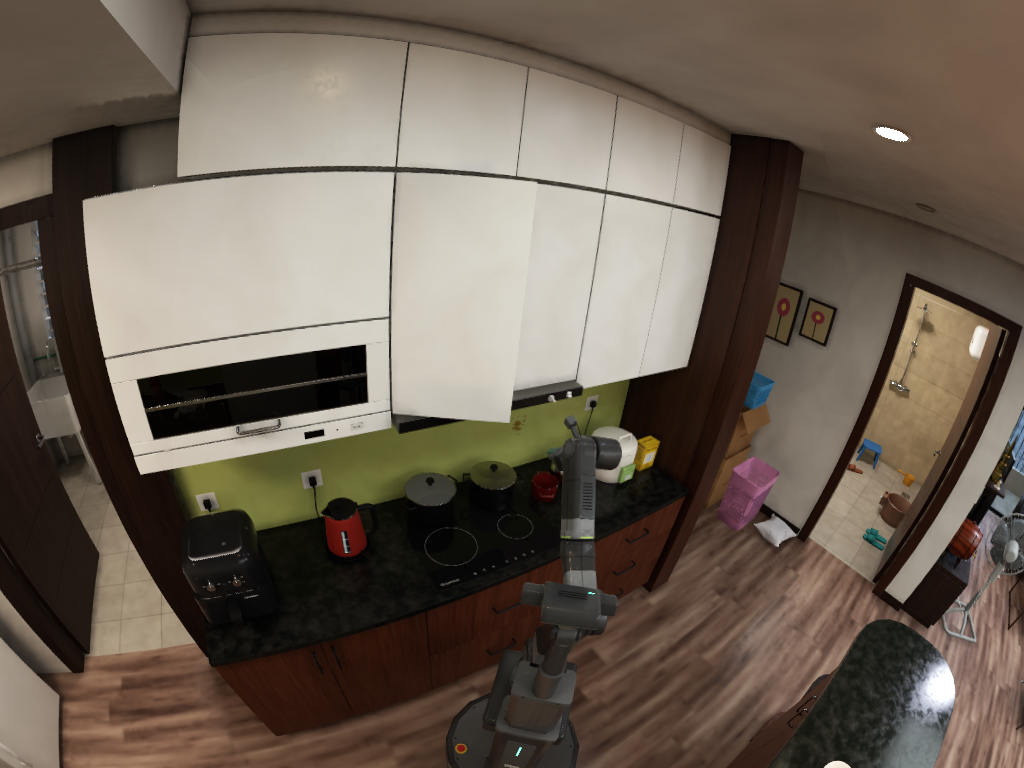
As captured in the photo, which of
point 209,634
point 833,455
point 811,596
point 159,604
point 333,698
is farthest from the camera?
point 833,455

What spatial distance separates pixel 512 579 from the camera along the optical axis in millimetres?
1580

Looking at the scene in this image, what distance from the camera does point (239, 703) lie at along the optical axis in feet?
4.700

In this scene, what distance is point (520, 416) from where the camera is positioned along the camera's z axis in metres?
2.047

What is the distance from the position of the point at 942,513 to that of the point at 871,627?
5.548 feet

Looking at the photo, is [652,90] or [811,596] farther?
[811,596]

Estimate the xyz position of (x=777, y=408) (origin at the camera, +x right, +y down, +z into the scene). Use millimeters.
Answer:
(2123, 196, 3036)

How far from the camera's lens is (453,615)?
58.59 inches

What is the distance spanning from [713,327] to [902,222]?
1.828m

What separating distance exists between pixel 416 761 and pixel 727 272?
2.624m

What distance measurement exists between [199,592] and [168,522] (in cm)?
42.1

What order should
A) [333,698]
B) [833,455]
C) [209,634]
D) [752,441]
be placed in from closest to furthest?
1. [209,634]
2. [333,698]
3. [833,455]
4. [752,441]

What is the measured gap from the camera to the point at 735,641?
208.4 centimetres

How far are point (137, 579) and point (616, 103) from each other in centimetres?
355.5

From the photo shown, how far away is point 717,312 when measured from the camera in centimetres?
183.9

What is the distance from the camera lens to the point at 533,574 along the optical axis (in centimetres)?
164.5

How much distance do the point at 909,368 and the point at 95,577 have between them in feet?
25.794

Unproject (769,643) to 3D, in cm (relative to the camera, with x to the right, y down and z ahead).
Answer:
(160.2, 161.4, 204.1)

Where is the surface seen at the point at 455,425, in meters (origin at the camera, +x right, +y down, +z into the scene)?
(-0.244, 0.179, 1.861)

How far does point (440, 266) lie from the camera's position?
3.551 feet

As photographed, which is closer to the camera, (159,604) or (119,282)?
(119,282)

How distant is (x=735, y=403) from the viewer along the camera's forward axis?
75.09 inches

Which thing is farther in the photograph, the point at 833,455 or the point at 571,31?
the point at 833,455
